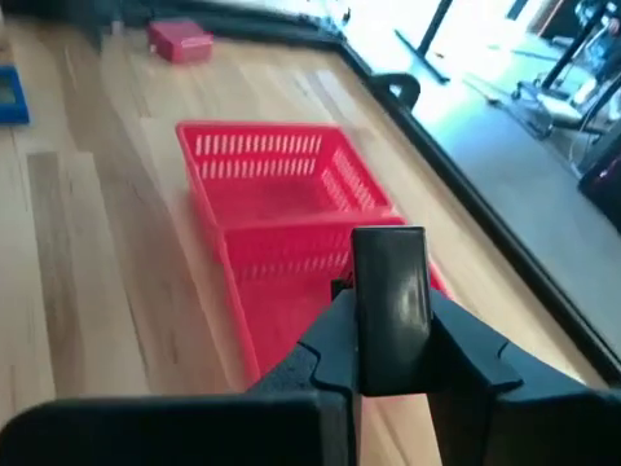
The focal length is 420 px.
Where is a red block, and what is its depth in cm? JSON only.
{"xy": [180, 39], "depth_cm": 47.6}
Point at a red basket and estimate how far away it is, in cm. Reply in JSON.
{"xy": [277, 174], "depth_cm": 40.6}
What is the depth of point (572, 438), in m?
0.042
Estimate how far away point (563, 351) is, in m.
0.400
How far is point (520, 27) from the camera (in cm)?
437.2
